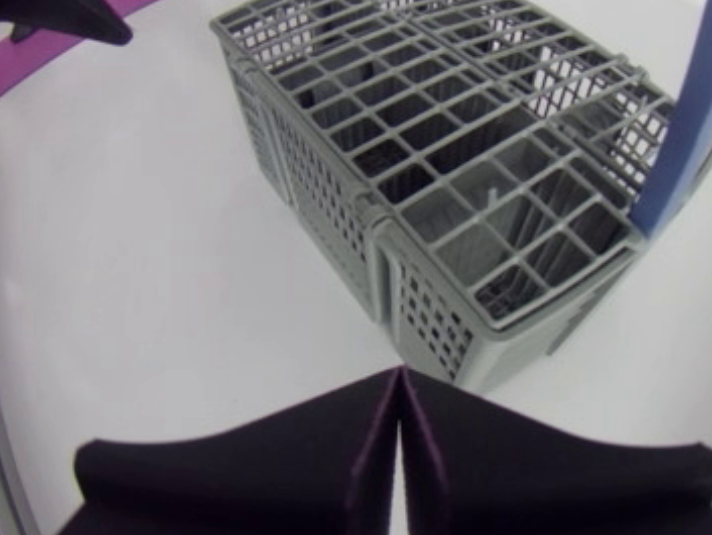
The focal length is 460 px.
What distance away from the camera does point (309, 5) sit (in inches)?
8.40

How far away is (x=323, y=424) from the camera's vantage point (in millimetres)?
67

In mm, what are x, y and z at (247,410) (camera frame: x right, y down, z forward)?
(-59, 75, 230)

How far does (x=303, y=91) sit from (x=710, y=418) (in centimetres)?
27.8

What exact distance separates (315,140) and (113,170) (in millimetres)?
248

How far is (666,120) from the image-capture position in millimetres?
157

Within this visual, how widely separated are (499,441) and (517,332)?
0.069 m

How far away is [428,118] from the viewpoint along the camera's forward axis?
15.9 centimetres

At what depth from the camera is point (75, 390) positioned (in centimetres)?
24.0

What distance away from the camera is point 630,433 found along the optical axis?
0.666 ft

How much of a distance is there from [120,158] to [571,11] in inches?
19.06

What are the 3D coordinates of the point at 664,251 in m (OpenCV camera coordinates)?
(0.204, -0.010, 0.256)

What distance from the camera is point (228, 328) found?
0.255 meters

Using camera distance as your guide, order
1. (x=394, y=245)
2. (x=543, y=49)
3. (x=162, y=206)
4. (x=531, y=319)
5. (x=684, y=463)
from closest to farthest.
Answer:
1. (x=684, y=463)
2. (x=531, y=319)
3. (x=394, y=245)
4. (x=543, y=49)
5. (x=162, y=206)

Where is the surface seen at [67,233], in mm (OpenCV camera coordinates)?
(-223, -25, 303)

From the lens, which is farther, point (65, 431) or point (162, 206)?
point (162, 206)

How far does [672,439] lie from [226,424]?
244 millimetres

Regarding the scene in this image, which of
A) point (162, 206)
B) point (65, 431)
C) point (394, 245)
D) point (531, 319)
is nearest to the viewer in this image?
point (531, 319)

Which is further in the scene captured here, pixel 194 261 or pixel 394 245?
pixel 194 261

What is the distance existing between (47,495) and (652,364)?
36.9 centimetres

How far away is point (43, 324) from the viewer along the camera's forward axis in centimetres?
26.5

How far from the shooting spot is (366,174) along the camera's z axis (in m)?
0.154

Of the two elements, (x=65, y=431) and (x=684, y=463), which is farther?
(x=65, y=431)
